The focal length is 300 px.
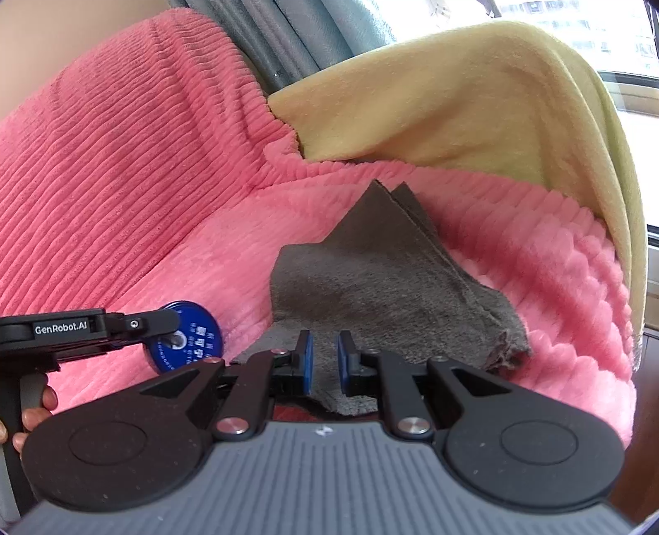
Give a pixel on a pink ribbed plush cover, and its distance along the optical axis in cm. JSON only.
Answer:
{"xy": [123, 164], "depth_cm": 38.8}

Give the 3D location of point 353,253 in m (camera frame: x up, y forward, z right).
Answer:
(0.011, 0.239, 0.019)

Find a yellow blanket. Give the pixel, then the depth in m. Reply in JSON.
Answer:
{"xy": [474, 101], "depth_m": 0.237}

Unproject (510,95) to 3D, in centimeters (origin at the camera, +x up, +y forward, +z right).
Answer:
(15.0, 20.6, 16.0)

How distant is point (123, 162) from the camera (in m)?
0.387

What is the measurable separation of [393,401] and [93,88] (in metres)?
0.577

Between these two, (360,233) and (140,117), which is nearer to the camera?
(360,233)

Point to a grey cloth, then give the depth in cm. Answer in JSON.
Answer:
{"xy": [371, 279], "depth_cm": 20.5}

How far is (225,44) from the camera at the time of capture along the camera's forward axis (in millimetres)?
431

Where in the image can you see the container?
(187, 337)

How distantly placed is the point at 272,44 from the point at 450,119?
0.379 metres

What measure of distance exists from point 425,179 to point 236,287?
0.744 feet

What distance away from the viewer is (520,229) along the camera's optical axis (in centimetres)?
18.3

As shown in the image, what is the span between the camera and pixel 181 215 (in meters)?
0.473

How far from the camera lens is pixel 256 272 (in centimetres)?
31.0

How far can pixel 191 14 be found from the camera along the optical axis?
398mm

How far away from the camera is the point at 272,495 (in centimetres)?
3.8

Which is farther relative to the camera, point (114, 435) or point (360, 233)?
point (360, 233)

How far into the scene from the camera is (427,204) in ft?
0.769

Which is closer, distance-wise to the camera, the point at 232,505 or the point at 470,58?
the point at 232,505

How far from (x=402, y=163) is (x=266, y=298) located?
234 millimetres
